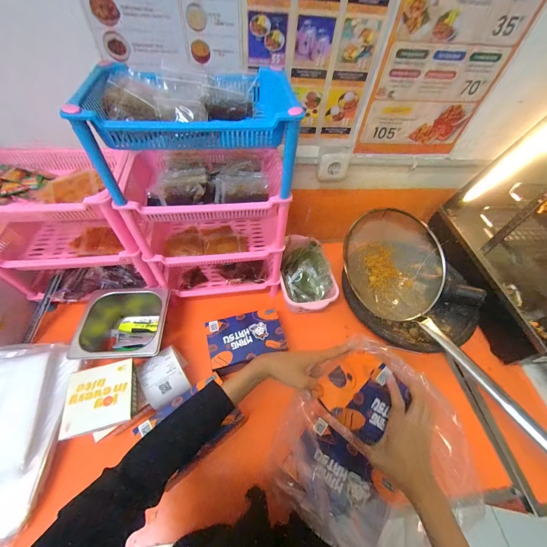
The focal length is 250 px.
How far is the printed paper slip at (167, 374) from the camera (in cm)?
52.7
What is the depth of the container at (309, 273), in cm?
69.7
